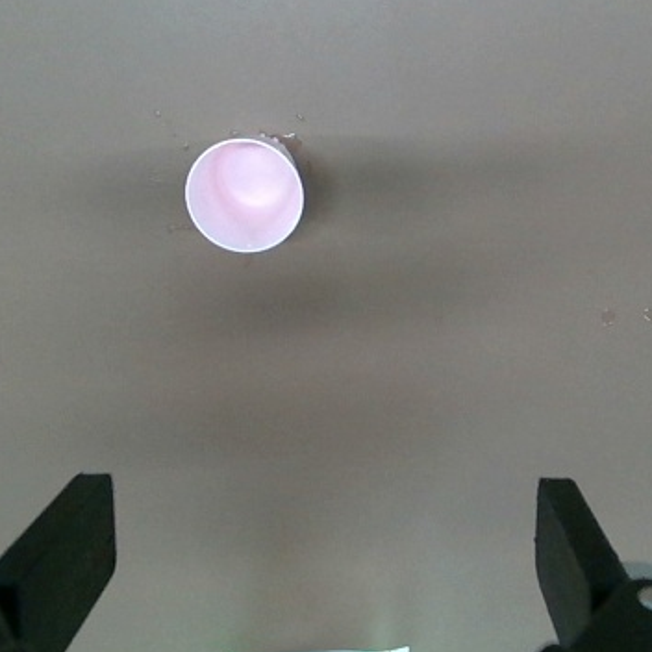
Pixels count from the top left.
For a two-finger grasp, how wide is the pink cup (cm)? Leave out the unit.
8.2
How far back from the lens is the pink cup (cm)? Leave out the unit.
52.4
